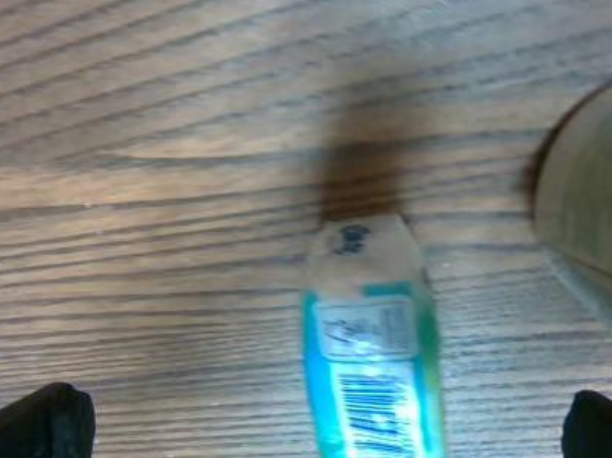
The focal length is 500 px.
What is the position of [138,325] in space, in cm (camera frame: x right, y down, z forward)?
(-5.4, 3.1, 16.0)

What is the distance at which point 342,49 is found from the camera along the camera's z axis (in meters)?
0.130

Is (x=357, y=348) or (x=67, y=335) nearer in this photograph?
(x=357, y=348)

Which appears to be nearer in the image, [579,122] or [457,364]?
[579,122]

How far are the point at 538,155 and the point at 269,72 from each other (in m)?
0.076

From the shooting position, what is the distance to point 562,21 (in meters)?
0.122

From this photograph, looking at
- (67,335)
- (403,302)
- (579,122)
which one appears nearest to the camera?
(403,302)

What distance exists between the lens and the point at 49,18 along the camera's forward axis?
0.137 metres

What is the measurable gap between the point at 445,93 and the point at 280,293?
2.93 inches

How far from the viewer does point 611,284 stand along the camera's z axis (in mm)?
89

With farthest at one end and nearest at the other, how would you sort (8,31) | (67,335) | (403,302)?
(67,335), (8,31), (403,302)

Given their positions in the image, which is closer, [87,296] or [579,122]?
[579,122]

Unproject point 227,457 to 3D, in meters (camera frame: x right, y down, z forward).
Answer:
(-0.027, 0.079, 0.170)

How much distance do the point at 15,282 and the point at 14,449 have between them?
0.325 feet

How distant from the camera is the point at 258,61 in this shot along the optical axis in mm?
133

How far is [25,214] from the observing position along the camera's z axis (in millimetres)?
154

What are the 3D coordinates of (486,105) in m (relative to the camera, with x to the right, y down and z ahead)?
(0.048, -0.033, 0.129)

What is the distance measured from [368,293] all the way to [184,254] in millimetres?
77

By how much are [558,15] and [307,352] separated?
10.3 centimetres

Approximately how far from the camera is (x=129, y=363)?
164 mm

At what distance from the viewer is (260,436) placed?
0.166 meters

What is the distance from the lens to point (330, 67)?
0.432ft

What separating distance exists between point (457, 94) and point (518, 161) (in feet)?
0.081
